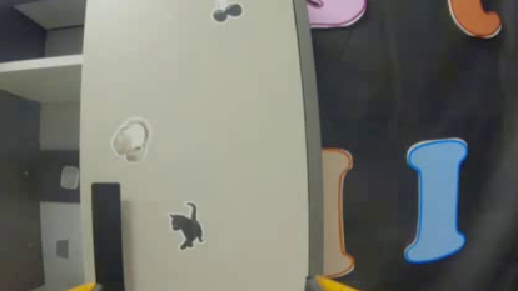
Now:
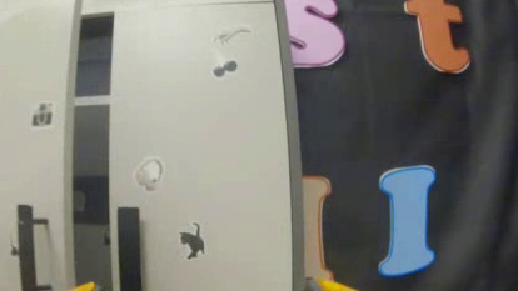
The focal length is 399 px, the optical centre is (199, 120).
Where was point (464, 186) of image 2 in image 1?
[497, 163]
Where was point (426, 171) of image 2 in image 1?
[456, 145]
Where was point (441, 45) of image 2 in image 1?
[469, 8]
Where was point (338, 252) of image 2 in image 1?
[360, 236]
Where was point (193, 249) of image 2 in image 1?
[188, 236]
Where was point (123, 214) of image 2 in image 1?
[99, 191]
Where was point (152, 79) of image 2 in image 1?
[141, 31]
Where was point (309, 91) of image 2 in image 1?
[328, 53]
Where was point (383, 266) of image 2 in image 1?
[409, 251]
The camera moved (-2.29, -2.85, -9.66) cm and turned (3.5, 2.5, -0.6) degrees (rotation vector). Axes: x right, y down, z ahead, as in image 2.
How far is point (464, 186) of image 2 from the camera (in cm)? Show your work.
In image 1: (497, 163)
Lens distortion: too large to triangulate
Depth ≈ 86.7 cm
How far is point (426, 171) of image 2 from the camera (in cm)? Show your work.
In image 1: (456, 145)
Lens distortion: too large to triangulate
Depth ≈ 88.3 cm
